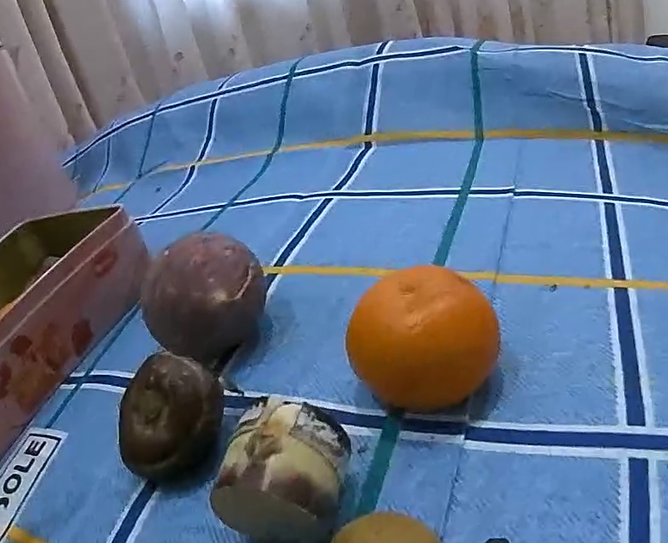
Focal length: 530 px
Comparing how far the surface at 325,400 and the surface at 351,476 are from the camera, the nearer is the surface at 351,476.
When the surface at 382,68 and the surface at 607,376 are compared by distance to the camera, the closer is the surface at 607,376.
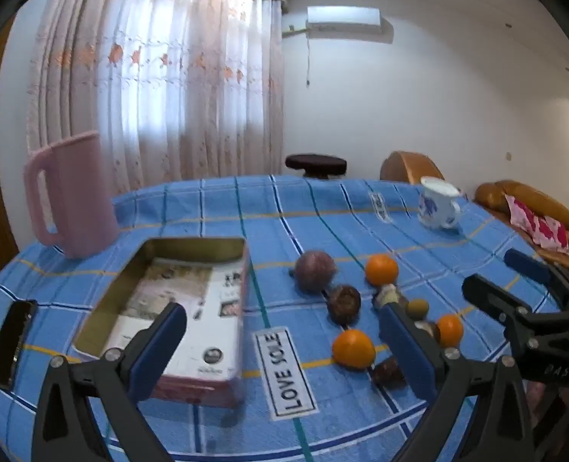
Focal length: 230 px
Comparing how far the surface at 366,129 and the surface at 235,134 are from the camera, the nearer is the surface at 235,134.
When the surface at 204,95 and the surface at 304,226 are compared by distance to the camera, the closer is the surface at 304,226.
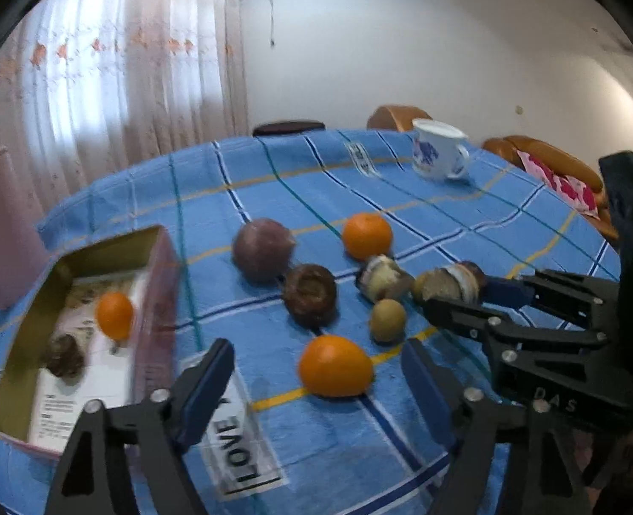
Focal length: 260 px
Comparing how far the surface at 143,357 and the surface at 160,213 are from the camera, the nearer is the surface at 143,357.
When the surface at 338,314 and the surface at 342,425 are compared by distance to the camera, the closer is the surface at 342,425.
